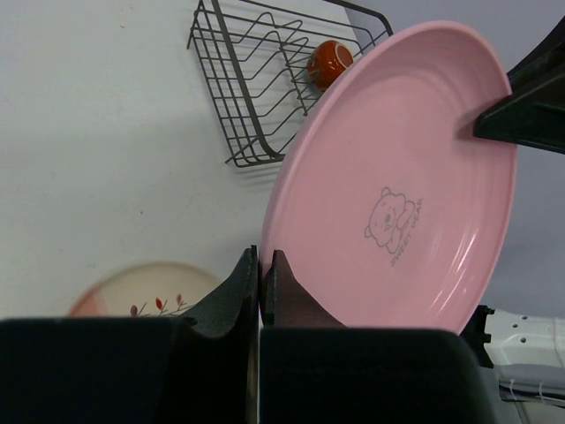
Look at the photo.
Checking: how far is point x=548, y=61 from the plate located at x=398, y=177 (m)? Leave out the unit. -> 0.120
Checking: how far is point x=548, y=61 from my camera right now (m)? Leave out the unit. -> 0.205
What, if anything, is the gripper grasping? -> A pink plate with a bear drawing
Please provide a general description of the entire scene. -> A dark gripper holds a pink plate bearing a small bear drawing above a pale surface. A dark wire rack containing a rounded orange-red item stands near the top, and a cream plate decorated with red berry-like motifs lies partly hidden behind the gripper. A portion of white and black equipment is visible at the right edge.
As seen in the photo, which lies farther from the camera: the orange-red cup located at x=331, y=62 or the plate located at x=398, y=177? -> orange-red cup
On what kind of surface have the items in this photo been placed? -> The items are on a plain, pale white or light grey surface.
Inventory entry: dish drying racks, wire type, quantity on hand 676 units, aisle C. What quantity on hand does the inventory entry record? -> 676 units
At what distance from the camera does point x=288, y=46 appear (m)? Leave out the unit. -> 0.629
